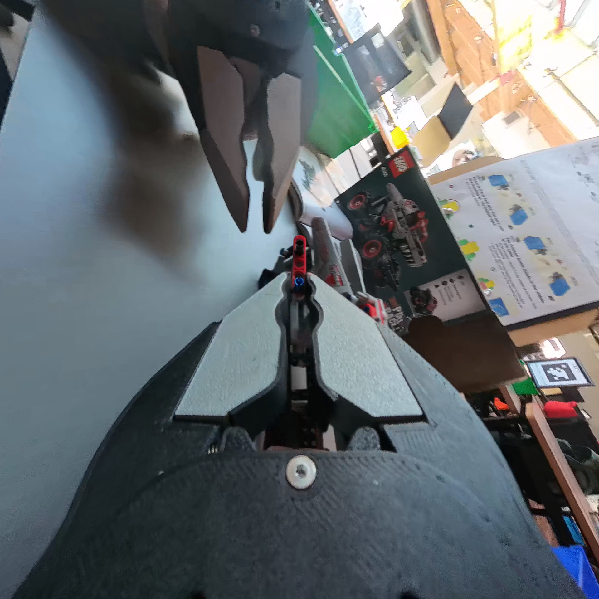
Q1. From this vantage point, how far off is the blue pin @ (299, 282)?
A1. 0.136 metres

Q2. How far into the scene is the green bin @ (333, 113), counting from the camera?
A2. 0.437 metres

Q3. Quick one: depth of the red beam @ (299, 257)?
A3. 0.151 metres

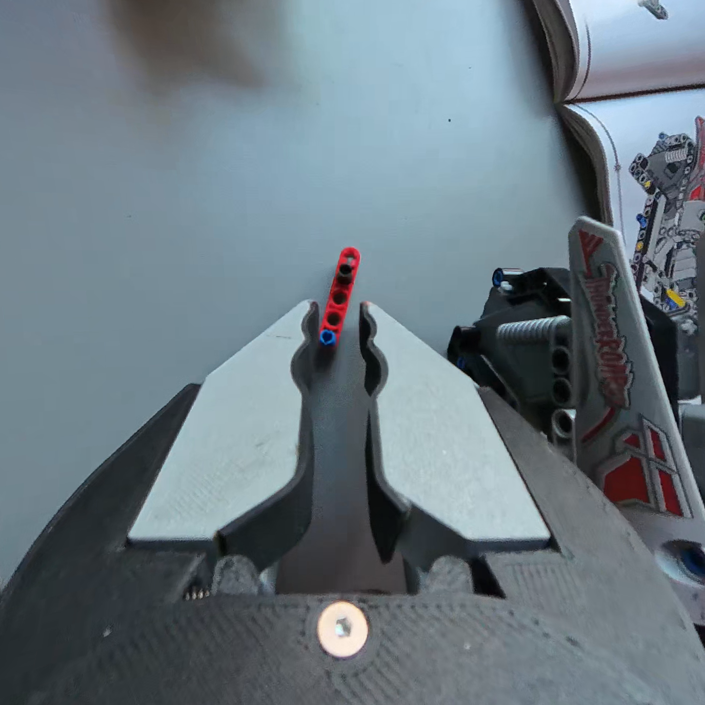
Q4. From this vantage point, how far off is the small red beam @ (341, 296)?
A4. 0.151 metres

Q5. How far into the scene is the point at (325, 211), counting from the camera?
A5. 0.160 metres

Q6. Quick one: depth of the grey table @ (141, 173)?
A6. 0.144 metres

